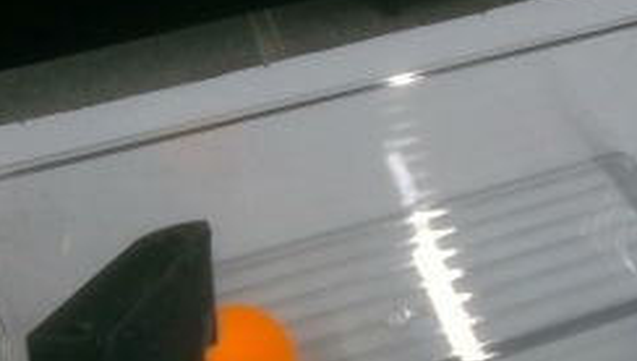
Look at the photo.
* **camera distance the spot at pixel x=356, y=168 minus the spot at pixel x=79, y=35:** -1.046 m
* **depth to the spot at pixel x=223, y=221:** 0.221 m
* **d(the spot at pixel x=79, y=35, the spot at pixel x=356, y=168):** 1.201 m
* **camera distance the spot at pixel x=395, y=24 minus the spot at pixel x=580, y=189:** 1.161 m
